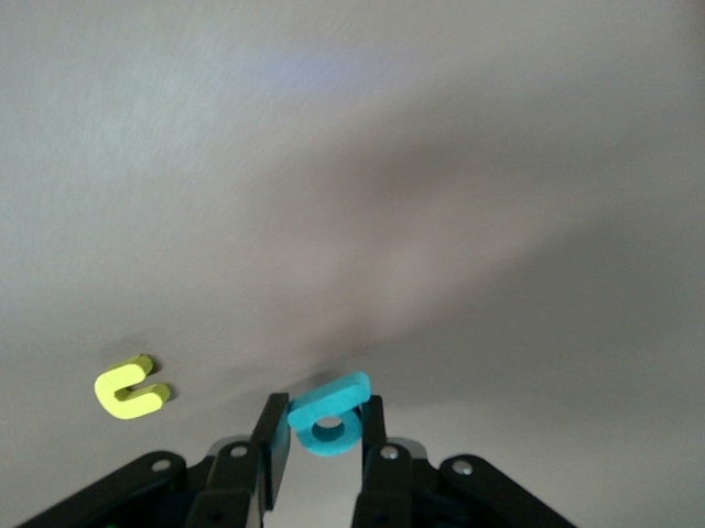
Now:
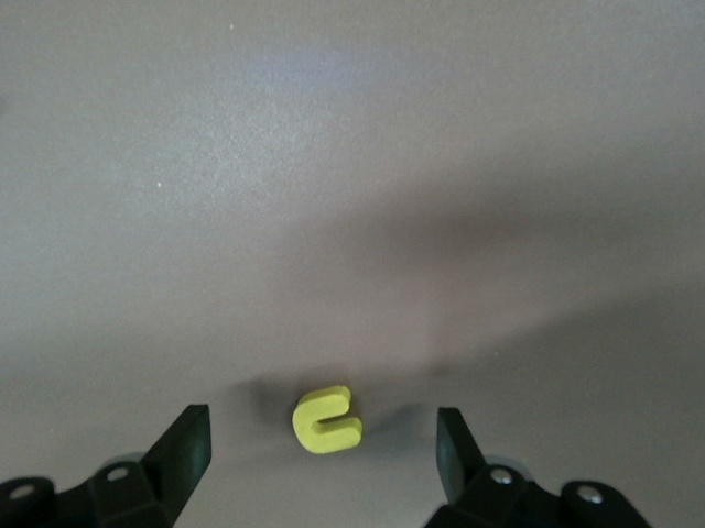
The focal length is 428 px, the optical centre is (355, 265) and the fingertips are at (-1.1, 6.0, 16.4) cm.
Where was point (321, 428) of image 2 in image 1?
[125, 395]
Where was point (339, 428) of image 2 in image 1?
[142, 395]
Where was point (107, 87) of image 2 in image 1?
out of view
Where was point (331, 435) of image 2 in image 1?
[134, 401]
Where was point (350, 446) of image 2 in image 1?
[152, 411]
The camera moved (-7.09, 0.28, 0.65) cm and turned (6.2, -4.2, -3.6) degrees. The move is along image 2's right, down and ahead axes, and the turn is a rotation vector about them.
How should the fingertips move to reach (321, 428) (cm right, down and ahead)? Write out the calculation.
In image 1: (125, 395)
Lens distortion: small
Without the rotation = (125, 395) rotated by (-6.2, 4.2, 3.6) degrees = (147, 428)
Shift in x = 147 - 321 = -174 px
Pixels from centre = 147 - 355 = -208 px
Depth = (focal length × move right - pixels from centre × move ahead) / shift = (428 × (-7.09) - (-208) × 0.65) / (-174) = (-3034.52 - (-135.2)) / (-174) = -2899.32 / (-174) = 16.7 cm
Right of the camera = (x - centre x) × depth / focal length = (321 - 355) × 16.7 / 428 = -1.3 cm
Down from the camera = (y - centre y) × depth / focal length = (428 - 265) × 16.7 / 428 = 6.4 cm
Offset = (right, down, depth) - fingertips = (-1.3, 6.4, 16.7) - (-1.1, 6.0, 16.4) = (-0.2, 0.4, 0.3) cm
Between the fingers? yes
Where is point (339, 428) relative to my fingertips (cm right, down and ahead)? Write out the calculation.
In image 1: (142, 395)
Lens distortion: small
Without the rotation = (142, 395) rotated by (-6.2, 4.2, 3.6) degrees = (164, 429)
Shift in x = 164 - 339 = -175 px
Pixels from centre = 164 - 355 = -191 px
Depth = (focal length × move right - pixels from centre × move ahead) / shift = (428 × (-7.09) - (-191) × 0.65) / (-175) = (-3034.52 - (-124.15)) / (-175) = -2910.37 / (-175) = 16.6 cm
Right of the camera = (x - centre x) × depth / focal length = (339 - 355) × 16.6 / 428 = -0.6 cm
Down from the camera = (y - centre y) × depth / focal length = (428 - 265) × 16.6 / 428 = 6.3 cm
Offset = (right, down, depth) - fingertips = (-0.6, 6.3, 16.6) - (-1.1, 6.0, 16.4) = (0.5, 0.3, 0.2) cm
Between the fingers? yes
